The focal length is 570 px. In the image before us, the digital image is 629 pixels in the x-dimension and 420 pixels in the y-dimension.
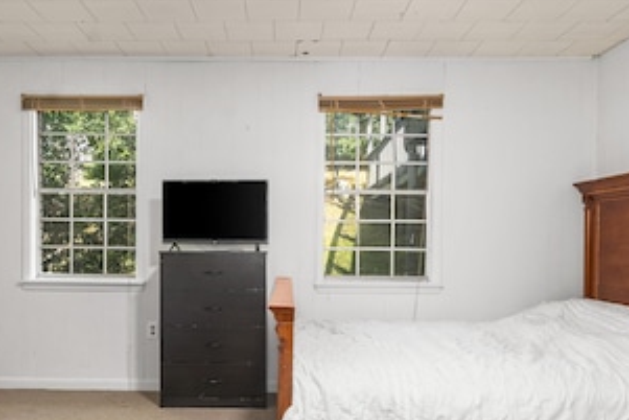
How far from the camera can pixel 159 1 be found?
3.32 m

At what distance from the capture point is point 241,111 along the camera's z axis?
436cm

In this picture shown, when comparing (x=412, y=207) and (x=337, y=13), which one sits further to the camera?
(x=412, y=207)

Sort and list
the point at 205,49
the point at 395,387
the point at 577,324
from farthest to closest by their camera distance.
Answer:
the point at 205,49 → the point at 577,324 → the point at 395,387

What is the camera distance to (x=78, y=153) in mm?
4428

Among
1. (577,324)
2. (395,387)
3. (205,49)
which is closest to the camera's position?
(395,387)

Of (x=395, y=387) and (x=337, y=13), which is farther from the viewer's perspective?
(x=337, y=13)

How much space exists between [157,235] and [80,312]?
0.84 metres

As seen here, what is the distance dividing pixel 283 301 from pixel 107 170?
7.90 feet

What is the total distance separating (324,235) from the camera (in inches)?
175

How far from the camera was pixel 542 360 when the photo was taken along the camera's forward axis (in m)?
2.66

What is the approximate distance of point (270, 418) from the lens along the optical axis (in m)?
3.63

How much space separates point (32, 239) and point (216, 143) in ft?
5.32

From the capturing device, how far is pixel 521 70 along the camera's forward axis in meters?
4.50

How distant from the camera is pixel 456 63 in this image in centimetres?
449

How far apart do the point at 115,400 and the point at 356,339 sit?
1.97 m

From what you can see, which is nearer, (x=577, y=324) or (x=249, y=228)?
(x=577, y=324)

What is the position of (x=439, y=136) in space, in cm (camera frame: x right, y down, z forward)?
(93, -54, 447)

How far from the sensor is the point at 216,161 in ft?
14.2

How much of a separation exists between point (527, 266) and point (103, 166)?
11.1ft

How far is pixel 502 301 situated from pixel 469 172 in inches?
40.2

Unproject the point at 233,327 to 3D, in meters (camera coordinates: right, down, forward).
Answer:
(-0.59, 0.83, 3.91)

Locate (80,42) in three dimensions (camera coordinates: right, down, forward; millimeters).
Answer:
(-1677, -1176, 3988)
